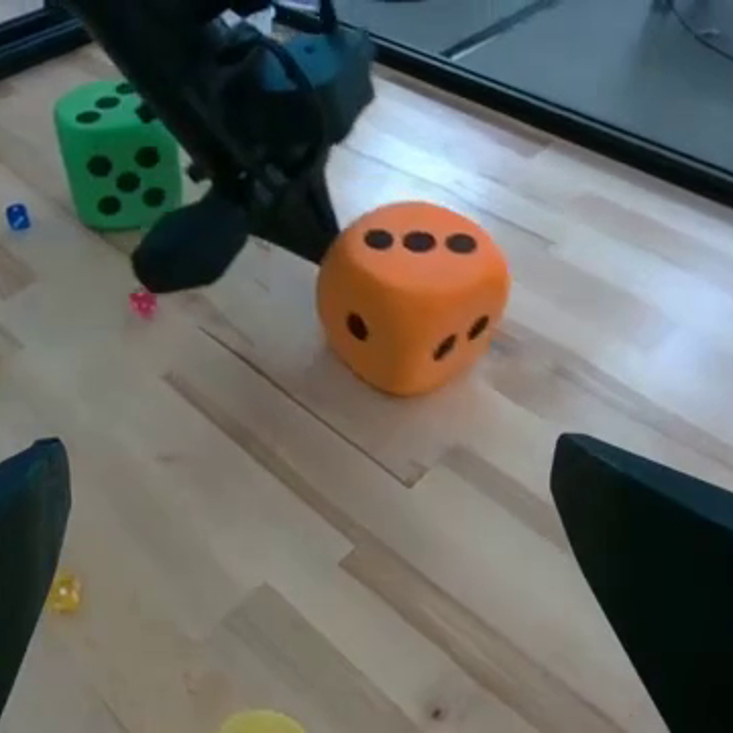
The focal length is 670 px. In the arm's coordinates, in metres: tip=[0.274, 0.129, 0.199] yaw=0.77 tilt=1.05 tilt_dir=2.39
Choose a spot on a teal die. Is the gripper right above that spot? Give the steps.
Teal die: pixel (119, 143)
Going straight down, the gripper lands: below the picture
Gap right in the picture ~ -0.123 m
Gap up in the picture ~ 0.341 m
Picture right, in the arm's axes = (cos(yaw), sin(yaw)) = (cos(0.77), sin(0.77)) = (0.718, 0.696)
Picture up, in the arm's axes = (-sin(yaw), cos(yaw)) = (-0.696, 0.718)
Move = gap right * picture right + gap up * picture up = -0.123 * (0.718, 0.696) + 0.341 * (-0.696, 0.718) = (-0.326, 0.159) m
New position = tip + move = (0.274, 0.129) + (-0.326, 0.159) = (-0.052, 0.288) m
Length of the move = sqrt((-0.326)**2 + 0.159**2) = 0.363 m
Lined up (within 0.02 m)? 0.363 >= 0.02, so no
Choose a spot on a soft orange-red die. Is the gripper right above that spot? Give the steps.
Soft orange-red die: pixel (414, 282)
Going straight down, the gripper lands: below the picture
Gap right in the picture ~ 0.051 m
Gap up in the picture ~ 0.189 m
Picture right, in the arm's axes = (cos(yaw), sin(yaw)) = (cos(0.77), sin(0.77)) = (0.718, 0.696)
Picture up, in the arm's axes = (-sin(yaw), cos(yaw)) = (-0.696, 0.718)
Move = gap right * picture right + gap up * picture up = 0.051 * (0.718, 0.696) + 0.189 * (-0.696, 0.718) = (-0.095, 0.171) m
New position = tip + move = (0.274, 0.129) + (-0.095, 0.171) = (0.179, 0.300) m
Length of the move = sqrt((-0.095)**2 + 0.171**2) = 0.196 m
Lined up (within 0.02 m)? 0.196 >= 0.02, so no
